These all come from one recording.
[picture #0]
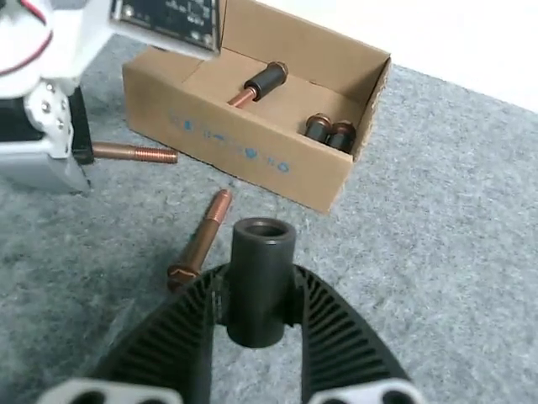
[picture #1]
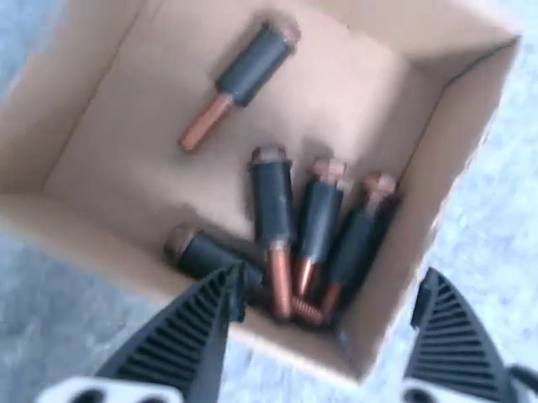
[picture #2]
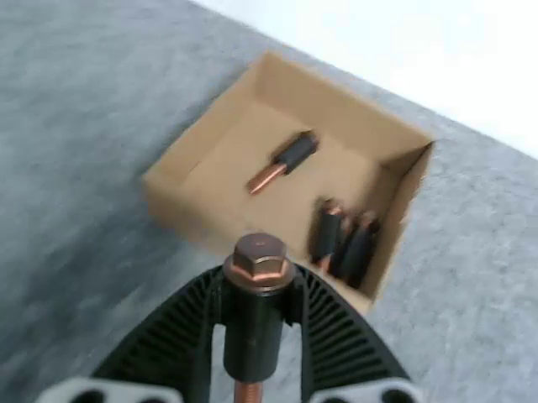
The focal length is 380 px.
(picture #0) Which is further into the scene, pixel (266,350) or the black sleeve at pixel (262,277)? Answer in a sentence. Pixel (266,350) is further.
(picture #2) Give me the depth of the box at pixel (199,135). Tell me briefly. Looks like 270 mm.
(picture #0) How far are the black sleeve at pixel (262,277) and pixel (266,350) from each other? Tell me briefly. Just about 95 mm.
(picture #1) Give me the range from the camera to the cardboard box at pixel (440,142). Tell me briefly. Depth: 172 mm.
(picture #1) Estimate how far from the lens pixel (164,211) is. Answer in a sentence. I'd say 180 mm.
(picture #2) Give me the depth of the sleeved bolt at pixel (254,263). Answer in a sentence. The sleeved bolt at pixel (254,263) sits about 110 mm away.
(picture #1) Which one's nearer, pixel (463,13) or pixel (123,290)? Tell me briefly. Looks like pixel (463,13).
